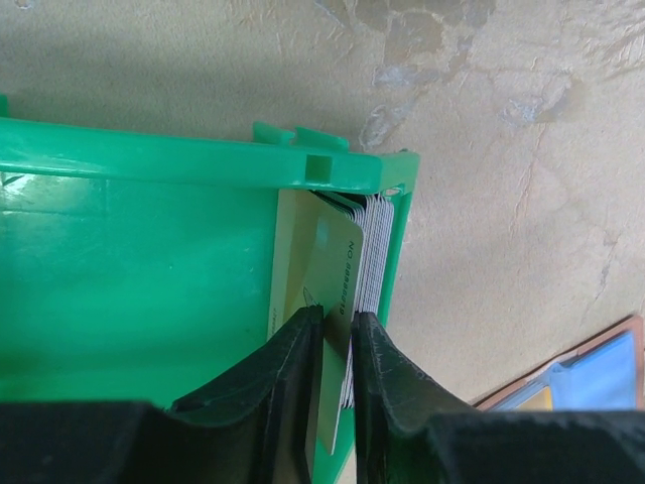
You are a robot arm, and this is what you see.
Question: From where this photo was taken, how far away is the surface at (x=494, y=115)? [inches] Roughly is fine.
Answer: 8

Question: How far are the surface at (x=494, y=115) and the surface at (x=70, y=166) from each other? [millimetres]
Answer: 183

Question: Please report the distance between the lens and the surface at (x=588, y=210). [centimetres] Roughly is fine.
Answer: 25

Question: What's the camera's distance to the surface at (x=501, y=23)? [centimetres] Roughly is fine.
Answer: 19

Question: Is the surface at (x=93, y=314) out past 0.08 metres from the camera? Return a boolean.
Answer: true

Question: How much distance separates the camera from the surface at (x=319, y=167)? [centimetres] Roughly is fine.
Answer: 12

